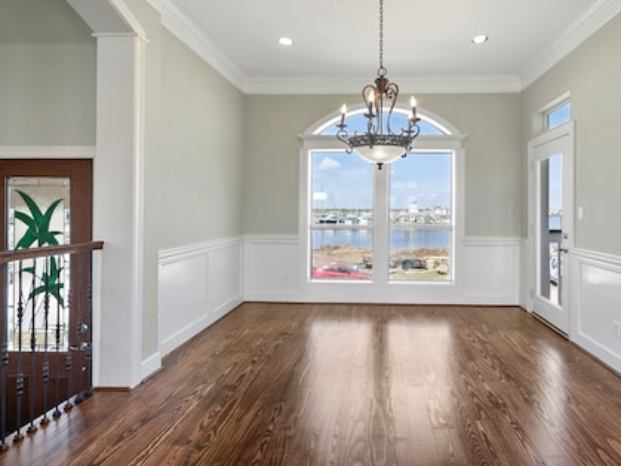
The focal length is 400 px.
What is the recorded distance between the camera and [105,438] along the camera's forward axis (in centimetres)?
237

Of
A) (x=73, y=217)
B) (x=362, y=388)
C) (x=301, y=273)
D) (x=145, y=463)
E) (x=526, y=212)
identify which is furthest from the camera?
(x=301, y=273)

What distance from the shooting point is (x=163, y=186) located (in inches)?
143

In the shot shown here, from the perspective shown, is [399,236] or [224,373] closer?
[224,373]

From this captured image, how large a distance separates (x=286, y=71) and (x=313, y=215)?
6.10 feet

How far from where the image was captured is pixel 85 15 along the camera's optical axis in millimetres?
2910

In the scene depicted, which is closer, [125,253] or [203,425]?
[203,425]

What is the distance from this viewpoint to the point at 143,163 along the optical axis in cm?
312

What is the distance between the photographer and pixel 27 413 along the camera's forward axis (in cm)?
380

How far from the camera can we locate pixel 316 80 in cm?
525

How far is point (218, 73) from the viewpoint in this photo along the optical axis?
15.5 ft

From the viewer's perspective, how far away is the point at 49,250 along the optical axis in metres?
2.65

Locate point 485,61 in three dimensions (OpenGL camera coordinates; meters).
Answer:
(2.03, 1.99, -4.37)

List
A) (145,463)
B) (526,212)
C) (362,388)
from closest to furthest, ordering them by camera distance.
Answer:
1. (145,463)
2. (362,388)
3. (526,212)

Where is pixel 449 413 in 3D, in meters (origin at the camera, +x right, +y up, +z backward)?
(0.85, -1.10, -2.32)

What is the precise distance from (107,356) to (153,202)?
1134 millimetres

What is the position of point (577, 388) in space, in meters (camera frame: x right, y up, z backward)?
(1.87, -1.09, -2.54)

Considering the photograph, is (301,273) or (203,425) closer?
(203,425)

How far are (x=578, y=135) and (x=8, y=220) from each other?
4991 mm

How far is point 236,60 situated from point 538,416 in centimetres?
460

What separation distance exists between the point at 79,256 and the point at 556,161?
4.33 meters

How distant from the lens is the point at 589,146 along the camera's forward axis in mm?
3212

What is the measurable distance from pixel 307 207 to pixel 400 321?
78.7 inches
